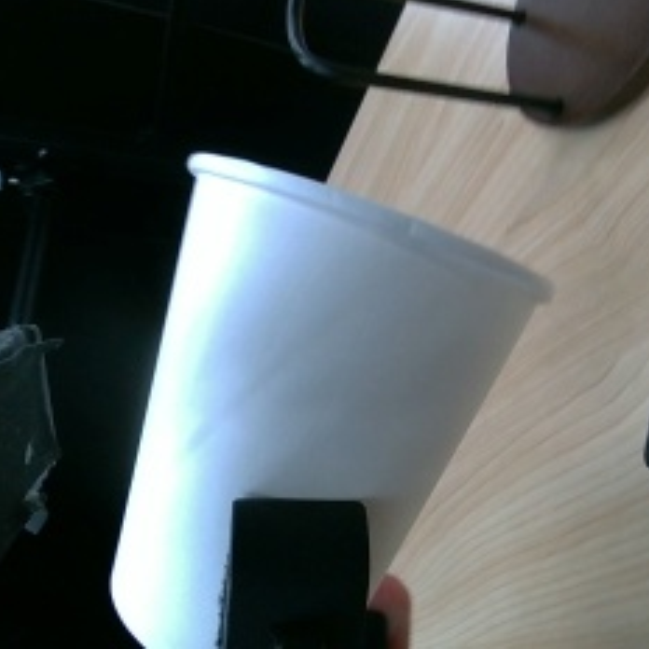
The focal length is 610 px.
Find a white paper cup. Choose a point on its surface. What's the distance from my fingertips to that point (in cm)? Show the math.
Where the fingertips would meet: pixel (345, 348), depth ≈ 11.2 cm
White paper cup: pixel (345, 314), depth ≈ 9.9 cm
Ahead = object depth − fingertip depth = 9.9 − 11.2 = -1.3 cm
Right of the fingertips ≈ -0.1 cm
Down from the fingertips ≈ -0.6 cm
Distance = √(ahead² + right² + down²) = √((-1.3)² + (-0.1)² + (-0.6)²) = 1.4 cm
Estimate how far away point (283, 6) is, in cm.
130.0
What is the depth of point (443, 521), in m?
0.358
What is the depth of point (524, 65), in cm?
29.5
